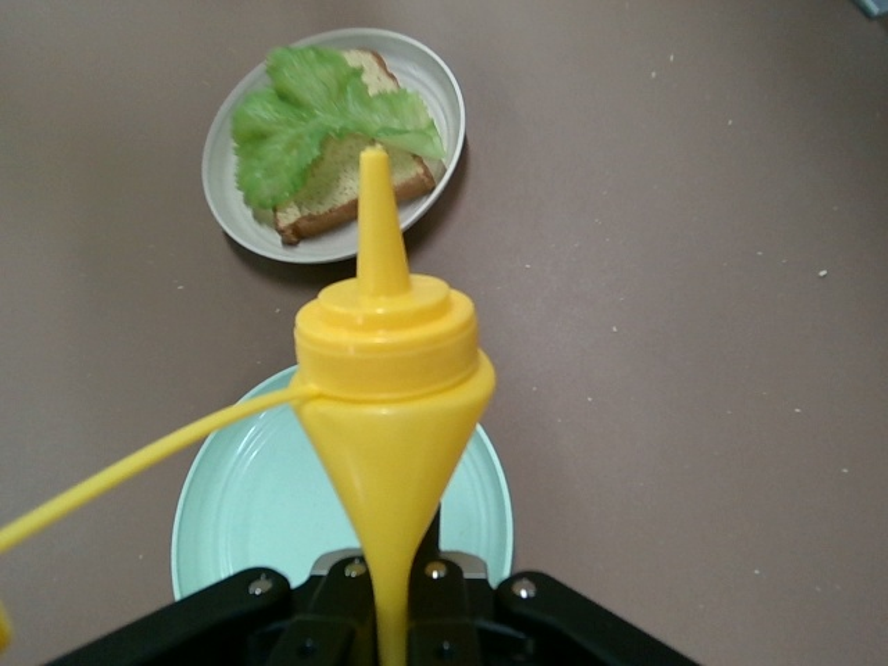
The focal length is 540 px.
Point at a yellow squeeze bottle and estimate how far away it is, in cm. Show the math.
Position in the image: (393, 364)
Endpoints: (307, 433), (493, 370)
Apparent size = √((493 - 307)² + (433 - 370)²) = 196 px
Actual size ≈ 4.1 cm
Distance = focal length · actual size / apparent size = 540 · 4.1 / 196 = 11.3 cm
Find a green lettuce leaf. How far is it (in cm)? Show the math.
Position in the image: (319, 100)
Endpoints: (234, 140), (403, 90)
Apparent size = √((403 - 234)² + (140 - 90)²) = 176 px
Actual size ≈ 13.3 cm
Distance = focal length · actual size / apparent size = 540 · 13.3 / 176 = 40.8 cm
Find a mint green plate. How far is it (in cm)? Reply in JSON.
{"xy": [260, 505], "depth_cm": 32.8}
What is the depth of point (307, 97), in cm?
38.0
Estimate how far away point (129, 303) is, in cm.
40.4
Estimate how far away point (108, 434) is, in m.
0.37
